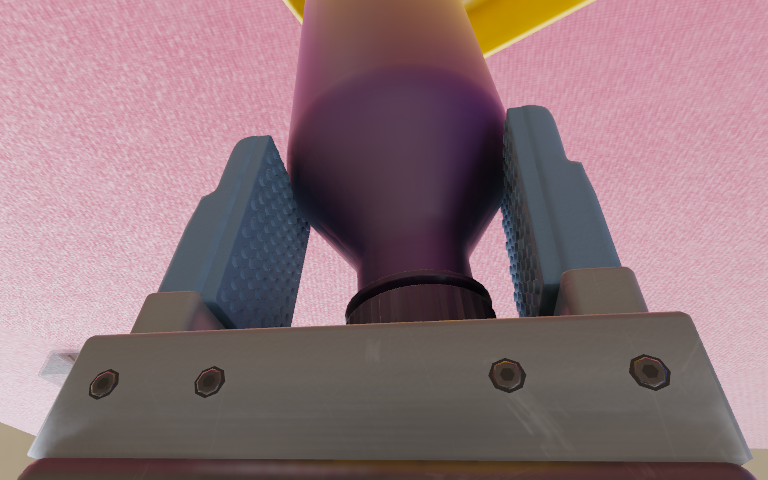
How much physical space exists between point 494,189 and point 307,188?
1.95 inches

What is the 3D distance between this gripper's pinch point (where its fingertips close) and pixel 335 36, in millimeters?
44

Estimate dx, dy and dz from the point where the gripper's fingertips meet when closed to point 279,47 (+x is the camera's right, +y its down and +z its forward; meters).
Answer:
(-0.086, -0.135, 0.231)

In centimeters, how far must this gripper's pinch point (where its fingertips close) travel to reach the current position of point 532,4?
22.1

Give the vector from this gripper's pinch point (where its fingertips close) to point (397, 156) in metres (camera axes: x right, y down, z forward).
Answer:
(0.000, -0.001, -0.024)

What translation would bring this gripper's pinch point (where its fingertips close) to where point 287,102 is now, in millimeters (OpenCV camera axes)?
(-88, -103, 271)

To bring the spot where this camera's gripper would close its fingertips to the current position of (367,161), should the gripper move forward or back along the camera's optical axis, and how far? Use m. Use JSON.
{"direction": "back", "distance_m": 0.022}

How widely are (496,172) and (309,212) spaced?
52 millimetres

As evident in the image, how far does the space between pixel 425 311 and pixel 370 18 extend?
0.089 meters

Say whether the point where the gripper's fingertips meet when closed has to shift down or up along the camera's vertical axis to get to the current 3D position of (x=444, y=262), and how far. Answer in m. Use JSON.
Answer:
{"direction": "down", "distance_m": 0.023}

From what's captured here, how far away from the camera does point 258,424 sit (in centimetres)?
6.2

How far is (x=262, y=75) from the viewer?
38.2cm

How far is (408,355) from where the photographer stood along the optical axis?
65 millimetres

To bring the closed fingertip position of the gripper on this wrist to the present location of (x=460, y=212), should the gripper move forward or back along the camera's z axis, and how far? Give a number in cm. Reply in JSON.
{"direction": "back", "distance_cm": 2.1}

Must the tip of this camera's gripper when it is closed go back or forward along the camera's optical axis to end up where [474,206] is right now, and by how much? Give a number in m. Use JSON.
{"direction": "back", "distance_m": 0.017}

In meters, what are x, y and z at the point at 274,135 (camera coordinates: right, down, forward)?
(-0.104, -0.099, 0.431)

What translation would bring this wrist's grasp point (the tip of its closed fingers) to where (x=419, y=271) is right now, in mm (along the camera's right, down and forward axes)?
(4, 25, -37)

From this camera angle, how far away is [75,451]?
64 mm

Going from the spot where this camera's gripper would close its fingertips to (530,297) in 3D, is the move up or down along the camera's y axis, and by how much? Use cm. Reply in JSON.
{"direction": "down", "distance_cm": 3.0}

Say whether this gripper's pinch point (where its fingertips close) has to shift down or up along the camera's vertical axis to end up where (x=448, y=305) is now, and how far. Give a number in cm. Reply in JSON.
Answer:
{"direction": "down", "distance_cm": 3.1}
